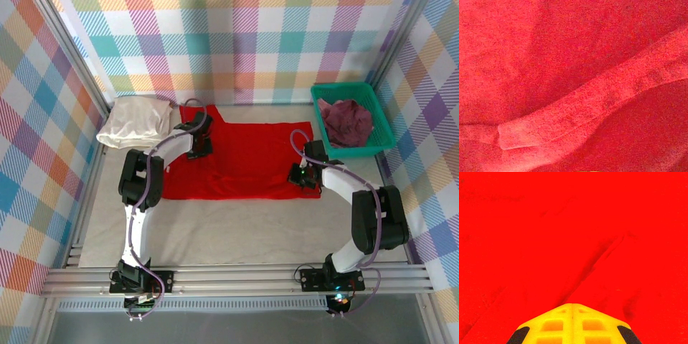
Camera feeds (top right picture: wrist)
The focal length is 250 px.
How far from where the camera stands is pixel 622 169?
0.412 feet

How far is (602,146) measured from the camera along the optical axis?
0.13 m

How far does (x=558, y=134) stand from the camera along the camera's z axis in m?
0.14

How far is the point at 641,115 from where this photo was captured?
0.12 m

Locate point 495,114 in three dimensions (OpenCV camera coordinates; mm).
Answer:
(-50, 18, 161)

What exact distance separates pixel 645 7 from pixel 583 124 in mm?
68

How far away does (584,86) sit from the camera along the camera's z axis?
0.13 meters

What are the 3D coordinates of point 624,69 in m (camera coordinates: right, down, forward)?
(0.026, -0.008, 0.121)

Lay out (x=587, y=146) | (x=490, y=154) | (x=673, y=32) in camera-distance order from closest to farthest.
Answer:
(x=673, y=32) < (x=587, y=146) < (x=490, y=154)

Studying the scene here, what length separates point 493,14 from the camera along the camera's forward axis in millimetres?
157

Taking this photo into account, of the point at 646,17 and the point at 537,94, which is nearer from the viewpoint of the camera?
the point at 646,17

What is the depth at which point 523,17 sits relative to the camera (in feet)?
0.48

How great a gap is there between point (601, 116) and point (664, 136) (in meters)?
0.03

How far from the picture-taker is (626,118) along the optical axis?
4.85 inches

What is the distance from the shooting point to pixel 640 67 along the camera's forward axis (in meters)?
0.12

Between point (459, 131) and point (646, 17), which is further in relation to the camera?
point (459, 131)

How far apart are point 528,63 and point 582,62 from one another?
0.04 meters

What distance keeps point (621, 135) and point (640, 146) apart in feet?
0.04

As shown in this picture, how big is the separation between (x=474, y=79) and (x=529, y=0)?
0.07 m

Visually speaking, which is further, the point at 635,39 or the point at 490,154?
the point at 490,154

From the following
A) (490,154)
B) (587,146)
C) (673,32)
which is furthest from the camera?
(490,154)

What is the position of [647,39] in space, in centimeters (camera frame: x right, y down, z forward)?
(3.6, -2.2, 11.7)

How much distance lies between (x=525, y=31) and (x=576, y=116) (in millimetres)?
59
